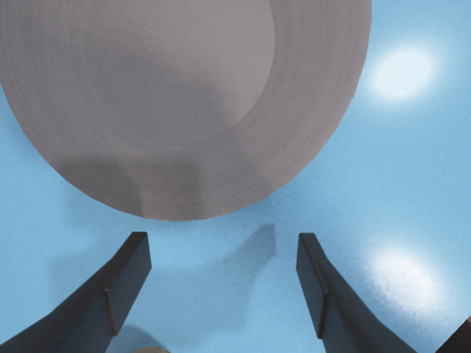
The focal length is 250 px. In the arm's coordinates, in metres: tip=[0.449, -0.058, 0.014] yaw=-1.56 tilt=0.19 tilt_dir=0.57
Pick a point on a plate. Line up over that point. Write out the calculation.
Plate: pixel (181, 94)
Where the gripper would land: (233, 224)
Gap right in the image ≈ -0.027 m
Gap up in the image ≈ 0.071 m
Image right, in the arm's axes = (cos(yaw), sin(yaw)) = (cos(-1.56), sin(-1.56)) = (0.011, -1.000)
Image up, in the arm's axes = (-sin(yaw), cos(yaw)) = (1.000, 0.011)
Move = gap right · image right + gap up · image up = -0.027 · (0.011, -1.000) + 0.071 · (1.000, 0.011) = (0.071, 0.028) m
New position = tip + move = (0.449, -0.058) + (0.071, 0.028) = (0.520, -0.030) m
Length of the move = √(0.071² + 0.028²) = 0.076 m
Lined up already (within 0.02 m)? 0.076 ≥ 0.02, so no
